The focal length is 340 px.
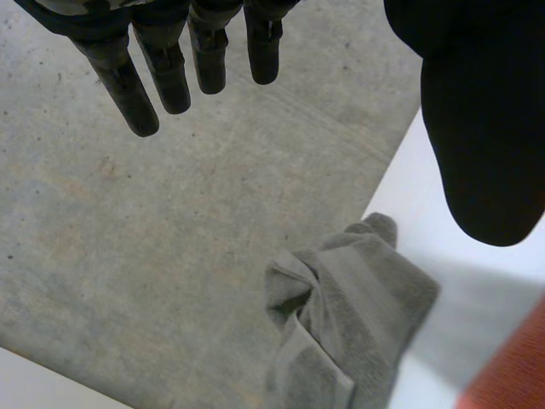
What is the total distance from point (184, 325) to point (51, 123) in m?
0.387

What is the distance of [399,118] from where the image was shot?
0.596 metres

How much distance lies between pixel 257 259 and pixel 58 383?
0.351 metres

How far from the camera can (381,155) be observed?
0.592 m

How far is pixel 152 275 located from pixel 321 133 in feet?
1.217

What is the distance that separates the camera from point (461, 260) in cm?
29.6

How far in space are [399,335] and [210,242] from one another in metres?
0.347

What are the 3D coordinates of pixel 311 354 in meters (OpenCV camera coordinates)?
(0.037, 0.142, 0.322)

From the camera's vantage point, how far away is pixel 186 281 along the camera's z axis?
0.552m

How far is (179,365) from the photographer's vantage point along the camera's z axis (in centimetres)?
55.1

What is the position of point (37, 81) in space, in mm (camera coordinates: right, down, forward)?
(-371, -198, 521)

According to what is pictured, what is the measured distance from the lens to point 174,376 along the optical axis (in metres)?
0.551

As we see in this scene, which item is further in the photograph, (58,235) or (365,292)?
(58,235)

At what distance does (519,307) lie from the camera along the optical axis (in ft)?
0.731

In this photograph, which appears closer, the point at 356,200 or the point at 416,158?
the point at 416,158

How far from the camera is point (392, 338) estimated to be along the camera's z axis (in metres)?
0.286

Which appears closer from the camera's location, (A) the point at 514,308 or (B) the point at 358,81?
(A) the point at 514,308
